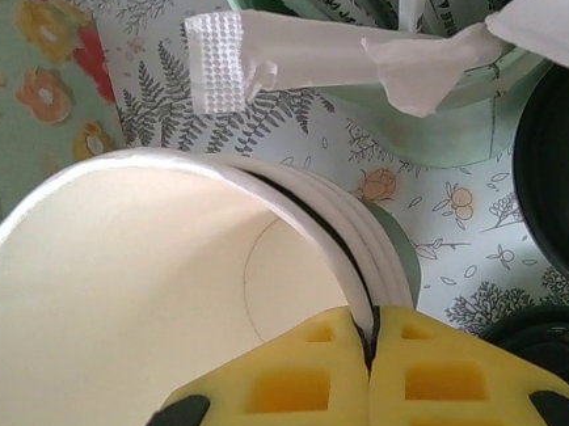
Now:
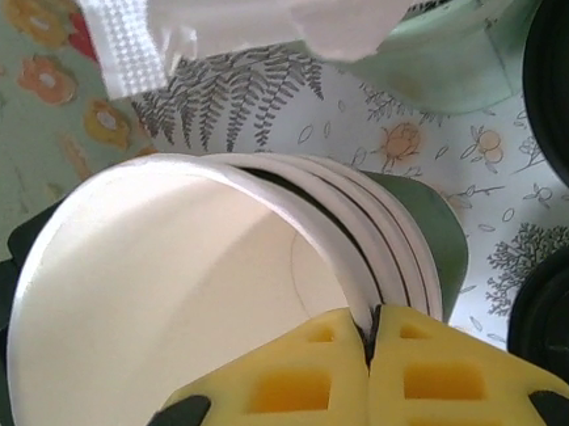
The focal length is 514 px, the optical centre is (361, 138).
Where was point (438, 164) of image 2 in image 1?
[410, 213]
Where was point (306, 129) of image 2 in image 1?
[286, 159]
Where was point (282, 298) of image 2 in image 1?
[255, 322]
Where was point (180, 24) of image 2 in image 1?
[266, 58]
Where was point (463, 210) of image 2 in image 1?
[428, 260]
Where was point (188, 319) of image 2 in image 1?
[163, 331]
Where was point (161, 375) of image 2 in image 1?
[128, 385]
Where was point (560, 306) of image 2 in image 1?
hidden
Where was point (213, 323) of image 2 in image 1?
[186, 338]
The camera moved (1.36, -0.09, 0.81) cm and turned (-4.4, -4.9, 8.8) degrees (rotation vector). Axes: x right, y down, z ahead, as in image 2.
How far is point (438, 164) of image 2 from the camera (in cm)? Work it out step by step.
Match in image 1: (410, 213)
Lens distortion: small
With the camera's turn undone = (410, 213) rotated by (4.4, 4.9, -8.8) degrees = (462, 162)
Disparity in x = 462 - 438 = 24 px
Pixels from centre = 462 - 361 = 101 px
Depth = (focal length * move right - pixels from centre * move ahead) / disparity = (514 * 1.36 - 101 * 0.81) / 24 = (699.04 - 81.81) / 24 = 617.23 / 24 = 25.7 cm
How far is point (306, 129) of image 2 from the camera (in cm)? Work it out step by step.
Match in image 1: (286, 159)
Lens distortion: small
With the camera's turn undone = (286, 159) rotated by (4.4, 4.9, -8.8) degrees = (331, 127)
Disparity in x = 331 - 306 = 25 px
Pixels from centre = 331 - 361 = -30 px
Depth = (focal length * move right - pixels from centre * move ahead) / disparity = (514 * 1.36 - (-30) * 0.81) / 25 = (699.04 - (-24.3)) / 25 = 723.34 / 25 = 28.9 cm
